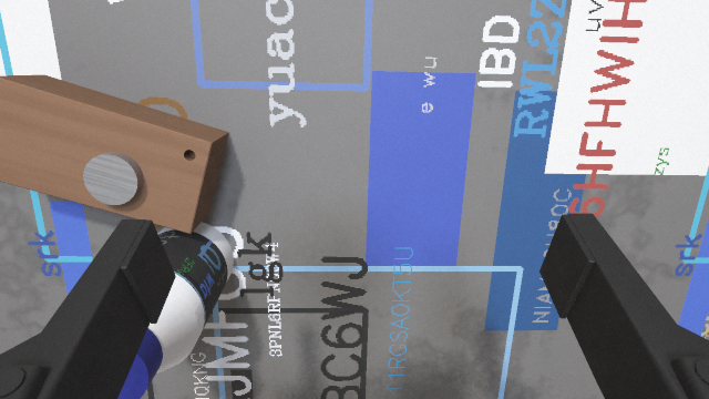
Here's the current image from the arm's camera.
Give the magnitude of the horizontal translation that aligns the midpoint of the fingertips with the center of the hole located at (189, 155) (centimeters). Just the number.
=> 7.1
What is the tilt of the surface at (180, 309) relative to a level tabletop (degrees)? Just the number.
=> 62
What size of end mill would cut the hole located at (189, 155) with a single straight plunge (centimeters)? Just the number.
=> 0.5
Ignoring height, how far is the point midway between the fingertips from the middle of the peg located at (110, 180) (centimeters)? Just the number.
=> 10.5
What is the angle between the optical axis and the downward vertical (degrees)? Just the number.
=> 17
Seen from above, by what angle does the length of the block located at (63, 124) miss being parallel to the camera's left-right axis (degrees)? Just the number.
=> 18
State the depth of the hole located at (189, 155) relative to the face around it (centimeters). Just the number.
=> 0.8
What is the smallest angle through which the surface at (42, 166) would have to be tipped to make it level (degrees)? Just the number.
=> 0
